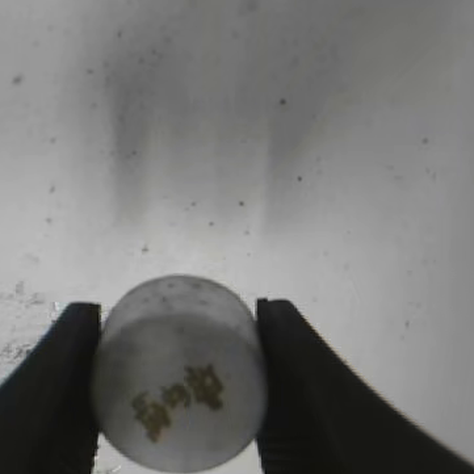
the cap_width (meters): 0.028
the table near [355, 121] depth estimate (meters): 0.139
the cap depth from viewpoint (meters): 0.099
